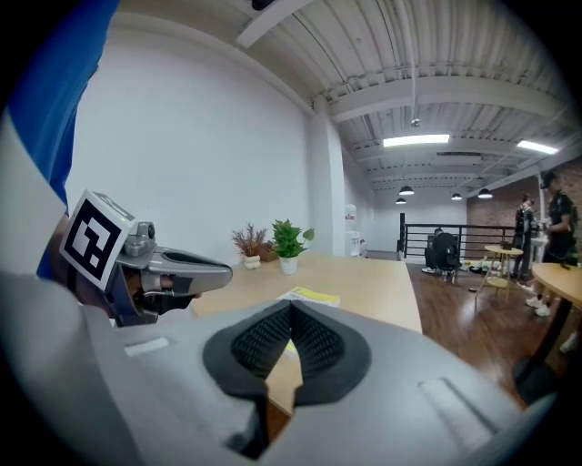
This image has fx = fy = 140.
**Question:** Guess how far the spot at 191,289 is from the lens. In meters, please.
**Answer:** 0.124 meters

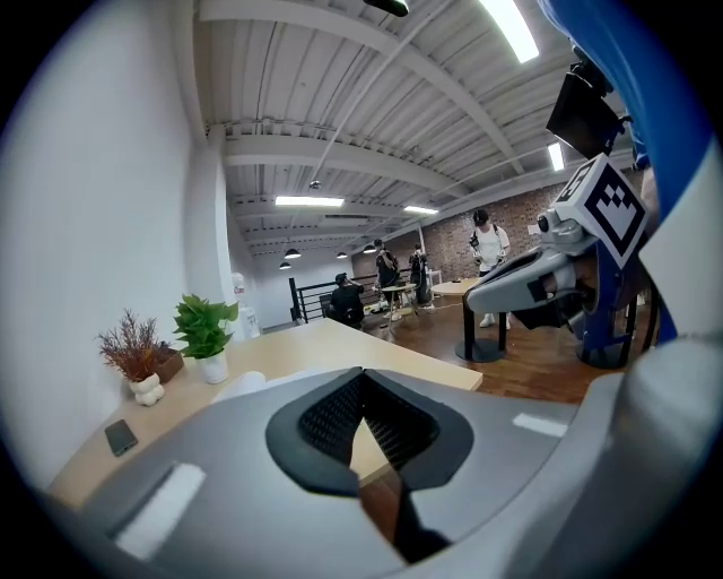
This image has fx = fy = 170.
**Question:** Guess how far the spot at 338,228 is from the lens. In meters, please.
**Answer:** 5.439 meters

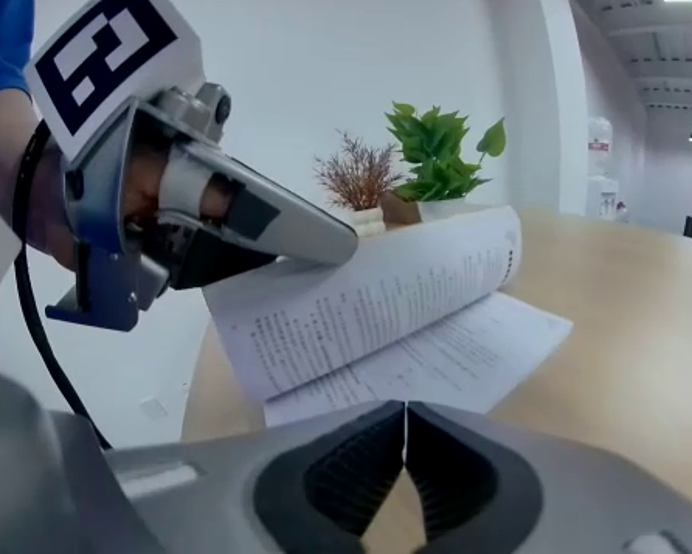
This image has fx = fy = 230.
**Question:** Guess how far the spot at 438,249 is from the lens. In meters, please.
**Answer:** 0.174 meters

